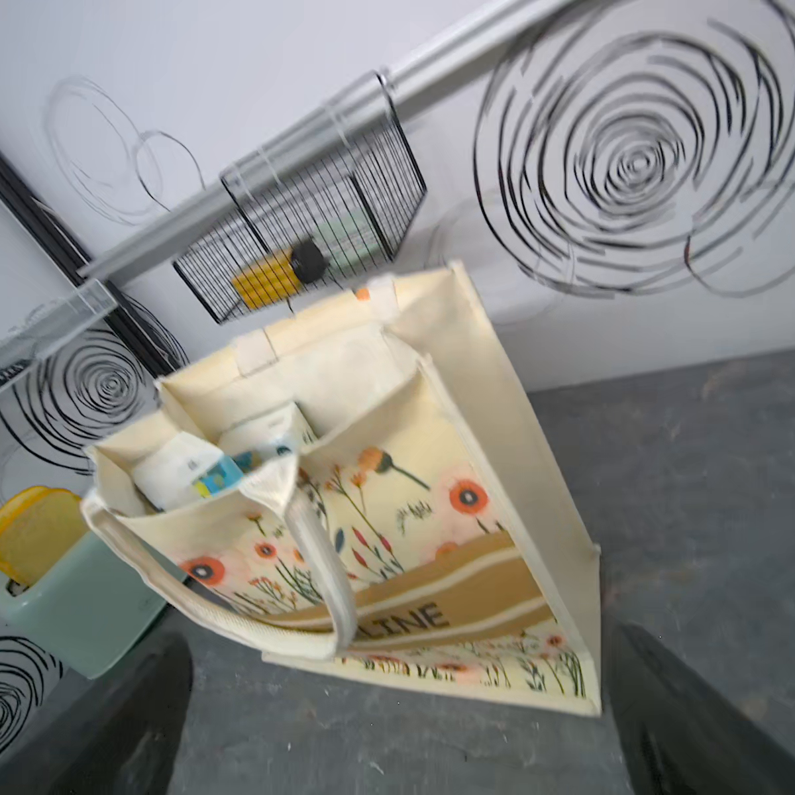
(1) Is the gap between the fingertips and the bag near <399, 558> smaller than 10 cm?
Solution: no
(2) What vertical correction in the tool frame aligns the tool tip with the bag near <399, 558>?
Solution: 12.8 cm down
